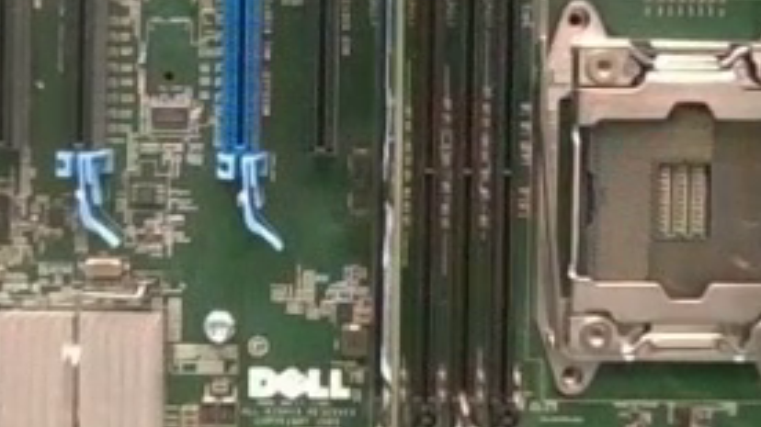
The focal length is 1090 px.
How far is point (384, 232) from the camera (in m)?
0.289
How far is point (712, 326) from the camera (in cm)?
28.7
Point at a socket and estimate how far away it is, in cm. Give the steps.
Position in the image: (682, 196)
Edges: (683, 42), (683, 362)
Size in the image = 362 - 42 = 320 px
True size ≈ 8.5 cm
Distance = focal length · true size / size in the image = 1090 · 8.5 / 320 = 29.0 cm
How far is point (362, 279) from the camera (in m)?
0.291
